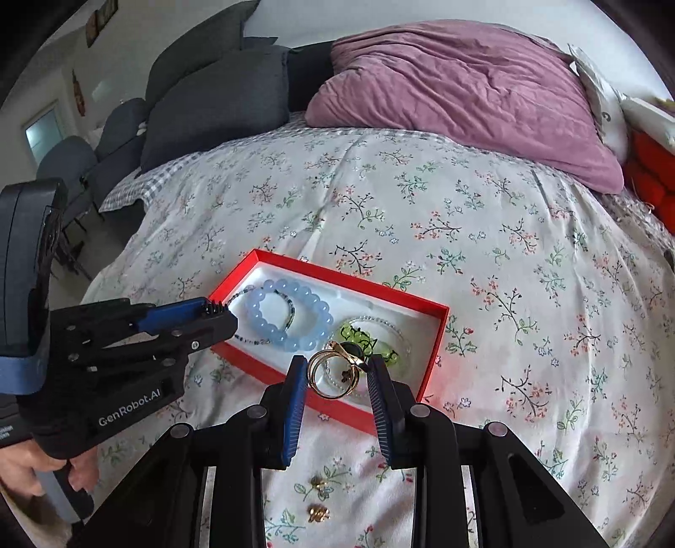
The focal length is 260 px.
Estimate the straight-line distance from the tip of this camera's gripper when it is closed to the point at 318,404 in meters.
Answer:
0.06

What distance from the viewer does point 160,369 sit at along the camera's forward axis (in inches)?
3.49

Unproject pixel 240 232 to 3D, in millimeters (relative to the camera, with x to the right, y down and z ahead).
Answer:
(-132, -86, 326)

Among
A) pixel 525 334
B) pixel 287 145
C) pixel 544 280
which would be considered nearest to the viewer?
pixel 525 334

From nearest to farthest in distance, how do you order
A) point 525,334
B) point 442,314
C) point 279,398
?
1. point 279,398
2. point 442,314
3. point 525,334

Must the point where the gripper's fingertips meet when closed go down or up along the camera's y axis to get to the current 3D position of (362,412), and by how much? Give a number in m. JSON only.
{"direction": "down", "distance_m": 0.028}

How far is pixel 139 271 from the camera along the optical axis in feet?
1.14

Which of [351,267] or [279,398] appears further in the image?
[351,267]

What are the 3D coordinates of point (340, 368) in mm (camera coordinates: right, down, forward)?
(1, 46, 165)

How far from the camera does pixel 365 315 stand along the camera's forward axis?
0.20 meters

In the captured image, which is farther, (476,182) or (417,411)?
(476,182)

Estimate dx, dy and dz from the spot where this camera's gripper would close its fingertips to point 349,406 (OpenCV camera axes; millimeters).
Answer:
(5, 24, 7)

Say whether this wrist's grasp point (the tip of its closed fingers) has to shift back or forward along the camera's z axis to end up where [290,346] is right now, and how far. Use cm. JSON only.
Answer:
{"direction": "forward", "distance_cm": 5.2}

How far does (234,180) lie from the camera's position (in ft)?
1.35

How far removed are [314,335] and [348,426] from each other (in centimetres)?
7.3

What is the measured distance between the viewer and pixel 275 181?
375 mm

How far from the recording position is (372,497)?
0.459 feet

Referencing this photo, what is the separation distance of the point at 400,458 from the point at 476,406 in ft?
0.48

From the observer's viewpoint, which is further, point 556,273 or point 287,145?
point 287,145

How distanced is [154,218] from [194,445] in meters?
0.63

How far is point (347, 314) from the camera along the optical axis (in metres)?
0.20

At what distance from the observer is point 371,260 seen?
27.2cm

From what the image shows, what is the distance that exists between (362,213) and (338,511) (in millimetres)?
310

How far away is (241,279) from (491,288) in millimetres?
242

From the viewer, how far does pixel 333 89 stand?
0.47 metres

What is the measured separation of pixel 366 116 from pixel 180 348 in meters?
0.57

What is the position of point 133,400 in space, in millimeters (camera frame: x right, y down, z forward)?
(-80, 40, 72)
